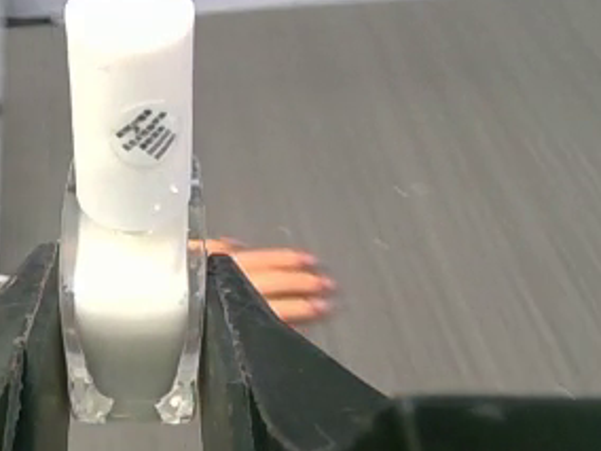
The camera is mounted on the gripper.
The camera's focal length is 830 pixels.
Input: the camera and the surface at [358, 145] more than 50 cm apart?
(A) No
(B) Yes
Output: (B) Yes
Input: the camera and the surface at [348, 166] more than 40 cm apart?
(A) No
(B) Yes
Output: (B) Yes
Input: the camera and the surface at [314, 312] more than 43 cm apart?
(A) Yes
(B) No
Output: (A) Yes
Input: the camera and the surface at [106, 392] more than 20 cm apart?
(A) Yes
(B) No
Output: (B) No
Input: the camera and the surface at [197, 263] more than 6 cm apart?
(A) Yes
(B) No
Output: (A) Yes
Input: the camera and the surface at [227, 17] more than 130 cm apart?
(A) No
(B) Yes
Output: (A) No
